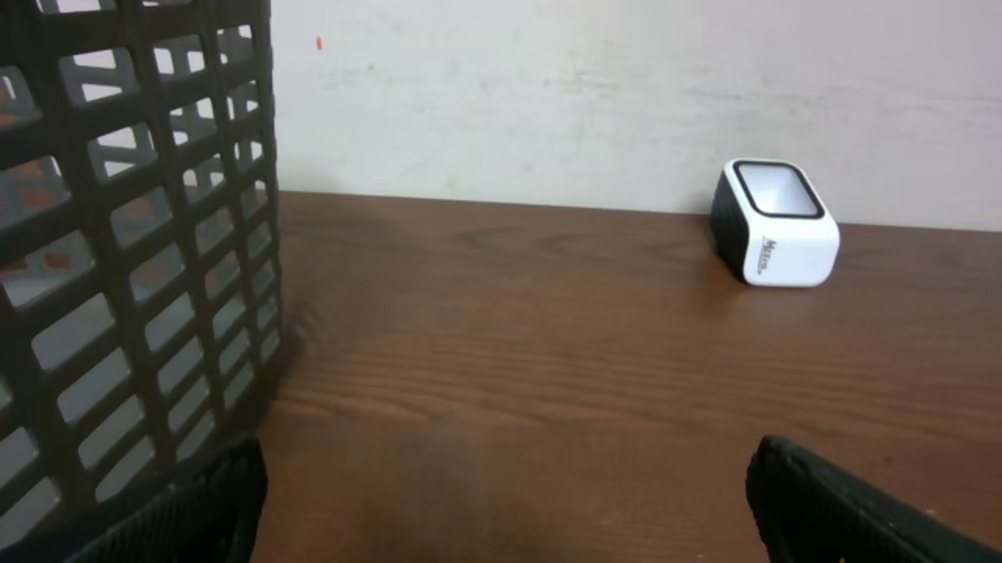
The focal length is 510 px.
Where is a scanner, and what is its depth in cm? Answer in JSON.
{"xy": [775, 222], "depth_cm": 45.3}
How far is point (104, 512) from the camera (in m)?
0.066
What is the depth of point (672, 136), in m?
0.563
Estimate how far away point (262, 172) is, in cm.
25.5
